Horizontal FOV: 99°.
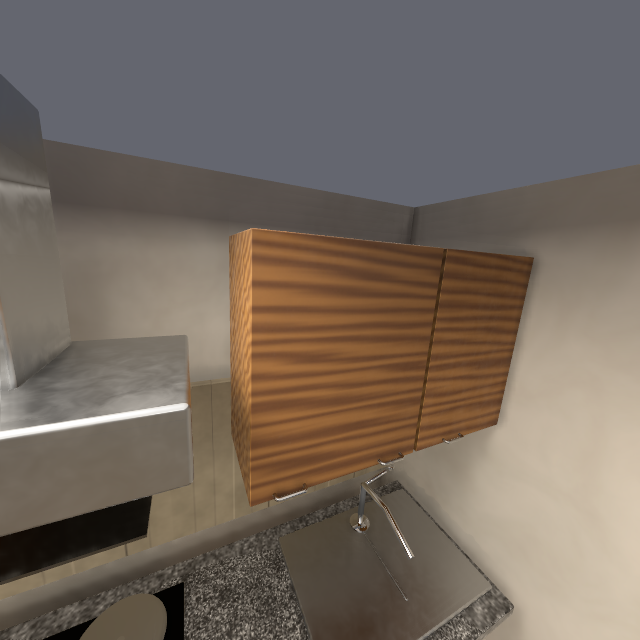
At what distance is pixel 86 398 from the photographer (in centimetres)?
50.6

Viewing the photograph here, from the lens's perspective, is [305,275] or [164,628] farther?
[164,628]

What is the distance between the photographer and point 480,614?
1.159m

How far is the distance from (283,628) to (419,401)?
104.6cm

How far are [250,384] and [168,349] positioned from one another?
26.7 cm

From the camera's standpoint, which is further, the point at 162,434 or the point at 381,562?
the point at 381,562

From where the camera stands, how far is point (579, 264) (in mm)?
1032

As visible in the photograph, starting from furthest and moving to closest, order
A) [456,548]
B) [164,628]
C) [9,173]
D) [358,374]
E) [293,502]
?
1. [293,502]
2. [456,548]
3. [164,628]
4. [358,374]
5. [9,173]

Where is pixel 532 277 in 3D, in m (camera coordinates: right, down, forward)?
(0.913, -0.183, 1.174)

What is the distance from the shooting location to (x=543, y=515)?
117.3cm

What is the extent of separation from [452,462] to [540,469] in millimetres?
475

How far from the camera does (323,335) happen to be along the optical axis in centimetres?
79.6

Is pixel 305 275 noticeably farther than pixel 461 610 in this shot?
No

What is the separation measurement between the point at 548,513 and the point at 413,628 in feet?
2.378

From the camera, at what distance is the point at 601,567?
39.80 inches

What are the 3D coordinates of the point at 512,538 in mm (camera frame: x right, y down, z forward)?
(910, 1033, 1293)

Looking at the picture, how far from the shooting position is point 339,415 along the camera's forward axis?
0.889m

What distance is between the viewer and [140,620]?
1.057 meters

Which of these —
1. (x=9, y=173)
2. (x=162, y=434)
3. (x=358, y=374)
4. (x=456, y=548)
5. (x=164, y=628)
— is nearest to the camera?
(x=162, y=434)

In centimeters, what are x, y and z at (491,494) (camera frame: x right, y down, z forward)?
(86.3, 87.8, 137.6)

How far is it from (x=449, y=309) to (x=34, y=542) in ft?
3.998

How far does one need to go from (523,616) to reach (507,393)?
1026 mm

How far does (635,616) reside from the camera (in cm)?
93.7
